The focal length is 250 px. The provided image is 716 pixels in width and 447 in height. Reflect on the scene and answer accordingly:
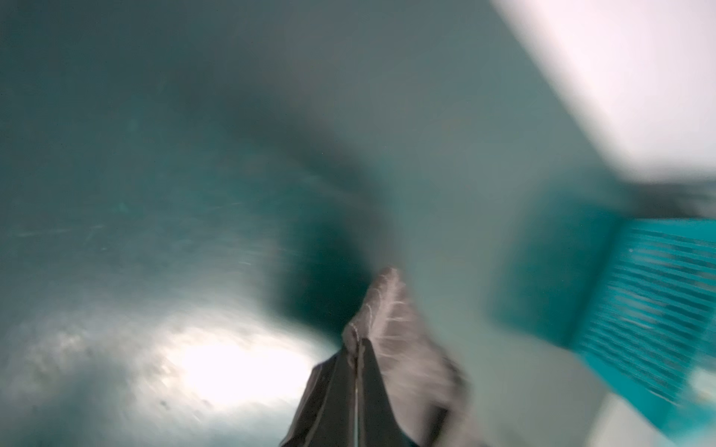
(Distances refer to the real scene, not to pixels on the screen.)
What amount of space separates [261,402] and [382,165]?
16.1cm

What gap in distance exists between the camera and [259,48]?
12.1 centimetres

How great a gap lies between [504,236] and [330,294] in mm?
168

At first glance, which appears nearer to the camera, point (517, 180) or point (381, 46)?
point (381, 46)

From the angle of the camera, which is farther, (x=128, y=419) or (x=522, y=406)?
(x=522, y=406)

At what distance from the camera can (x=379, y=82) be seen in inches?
5.91

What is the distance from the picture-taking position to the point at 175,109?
112 millimetres

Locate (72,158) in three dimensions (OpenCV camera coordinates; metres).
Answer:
(-0.115, -0.022, 0.102)

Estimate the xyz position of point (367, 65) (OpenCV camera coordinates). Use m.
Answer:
(0.007, -0.082, 0.145)

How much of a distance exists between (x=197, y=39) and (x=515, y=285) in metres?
0.30

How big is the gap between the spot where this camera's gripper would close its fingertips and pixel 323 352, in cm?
8.8

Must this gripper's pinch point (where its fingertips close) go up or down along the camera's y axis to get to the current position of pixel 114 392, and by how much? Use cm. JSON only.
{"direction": "down", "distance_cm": 3.1}

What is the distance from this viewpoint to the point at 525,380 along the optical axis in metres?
0.31

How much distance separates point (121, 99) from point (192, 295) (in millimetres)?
89

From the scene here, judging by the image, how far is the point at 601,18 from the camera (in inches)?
7.07

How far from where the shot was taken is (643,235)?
309 millimetres

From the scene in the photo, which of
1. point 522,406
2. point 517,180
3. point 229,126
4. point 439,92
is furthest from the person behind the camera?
point 522,406

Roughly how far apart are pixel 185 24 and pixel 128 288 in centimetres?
11.5

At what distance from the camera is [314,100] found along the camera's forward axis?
0.14 metres

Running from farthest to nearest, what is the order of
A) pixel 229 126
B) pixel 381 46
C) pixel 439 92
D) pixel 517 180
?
1. pixel 517 180
2. pixel 439 92
3. pixel 381 46
4. pixel 229 126

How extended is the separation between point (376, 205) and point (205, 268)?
0.341 feet

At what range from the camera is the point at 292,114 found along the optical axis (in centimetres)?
13.4

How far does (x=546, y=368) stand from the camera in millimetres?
326

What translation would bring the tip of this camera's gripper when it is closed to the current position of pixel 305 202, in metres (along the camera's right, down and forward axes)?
(-0.028, -0.059, 0.052)

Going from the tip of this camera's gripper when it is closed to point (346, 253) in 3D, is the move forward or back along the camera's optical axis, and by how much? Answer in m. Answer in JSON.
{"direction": "forward", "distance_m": 0.071}

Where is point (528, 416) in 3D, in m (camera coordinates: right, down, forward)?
(0.231, 0.248, 0.334)

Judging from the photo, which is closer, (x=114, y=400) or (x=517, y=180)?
(x=114, y=400)
